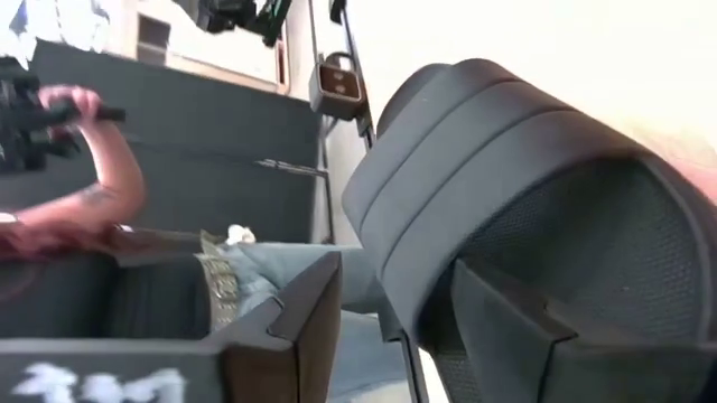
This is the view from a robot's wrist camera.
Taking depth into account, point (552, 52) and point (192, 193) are 216.6 cm apart.
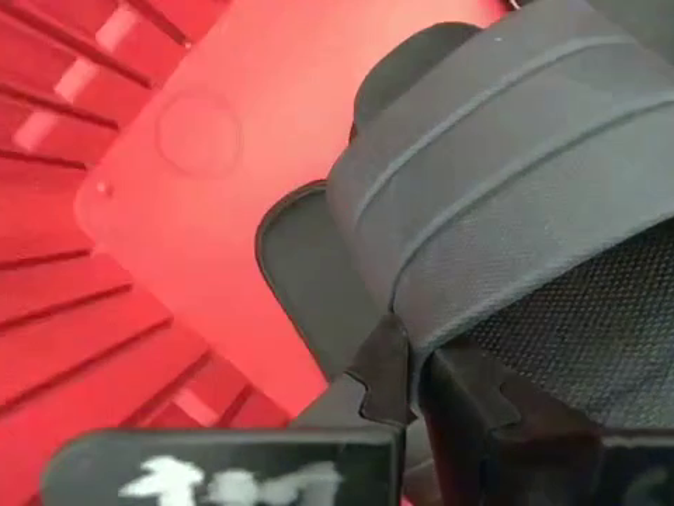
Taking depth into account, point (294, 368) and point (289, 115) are 15.6 cm apart.
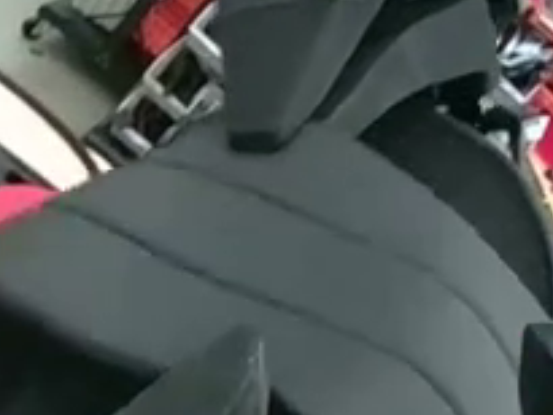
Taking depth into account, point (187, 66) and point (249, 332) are 233.9 cm apart.
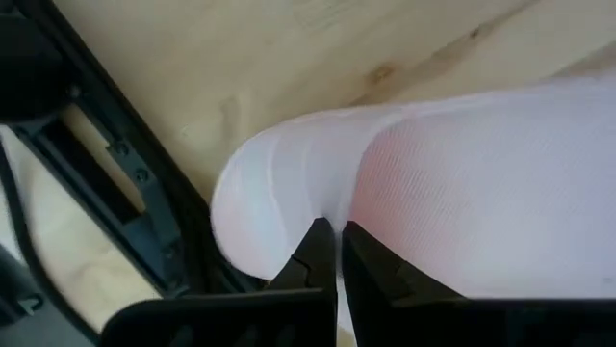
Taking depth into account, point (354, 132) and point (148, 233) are 16.6 cm apart.
